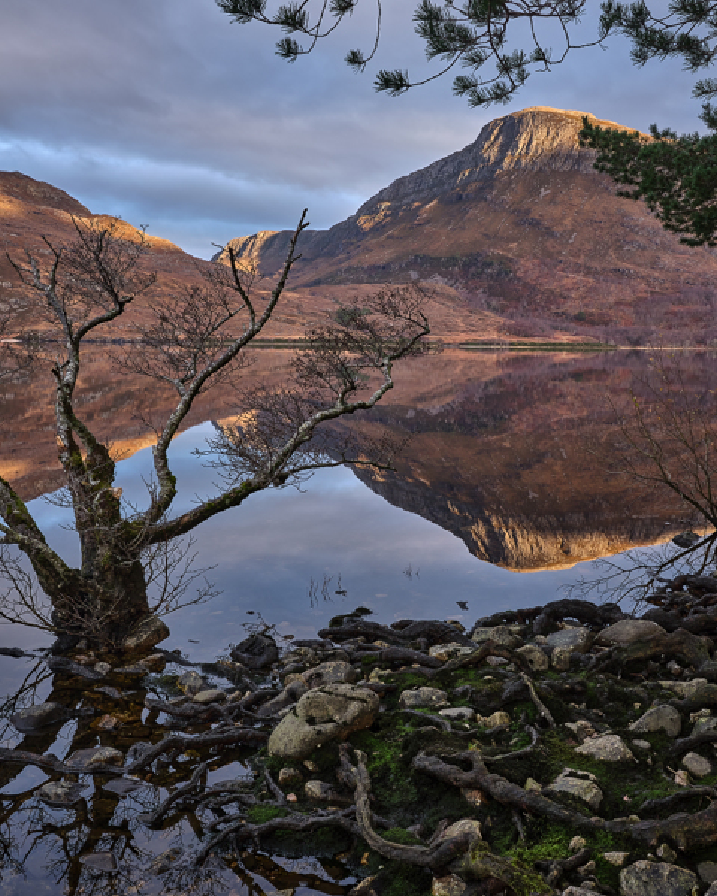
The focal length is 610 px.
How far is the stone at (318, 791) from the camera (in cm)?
603.9
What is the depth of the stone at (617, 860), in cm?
427.1
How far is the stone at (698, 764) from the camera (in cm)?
536.7
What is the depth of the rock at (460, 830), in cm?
482.0
